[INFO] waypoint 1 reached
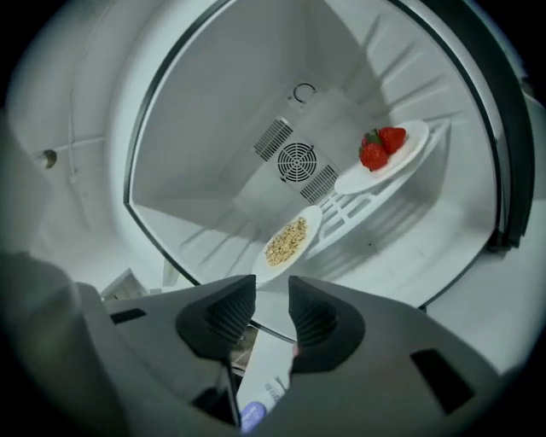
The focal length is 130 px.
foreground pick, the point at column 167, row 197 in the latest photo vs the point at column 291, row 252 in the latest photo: the point at column 291, row 252 in the latest photo
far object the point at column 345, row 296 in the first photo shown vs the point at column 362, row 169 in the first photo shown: the point at column 362, row 169 in the first photo shown
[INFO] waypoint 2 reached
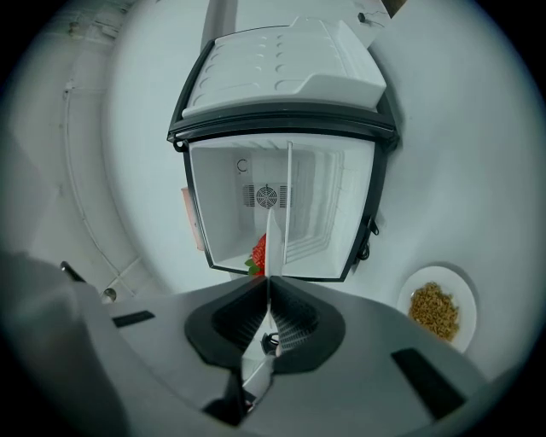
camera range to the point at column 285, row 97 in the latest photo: 6.5 in
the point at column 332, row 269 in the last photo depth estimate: 14.7 in
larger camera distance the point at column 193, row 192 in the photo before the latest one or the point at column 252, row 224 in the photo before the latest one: the point at column 252, row 224 in the photo before the latest one
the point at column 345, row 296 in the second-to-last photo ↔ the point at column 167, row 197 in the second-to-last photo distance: 10.7 in
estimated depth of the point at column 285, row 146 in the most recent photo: 12.9 in
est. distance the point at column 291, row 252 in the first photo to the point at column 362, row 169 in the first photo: 6.1 in
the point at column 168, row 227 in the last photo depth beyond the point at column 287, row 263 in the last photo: 21.9 in
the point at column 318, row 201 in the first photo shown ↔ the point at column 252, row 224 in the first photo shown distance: 6.6 in
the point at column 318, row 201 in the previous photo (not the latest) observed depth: 11.2 in
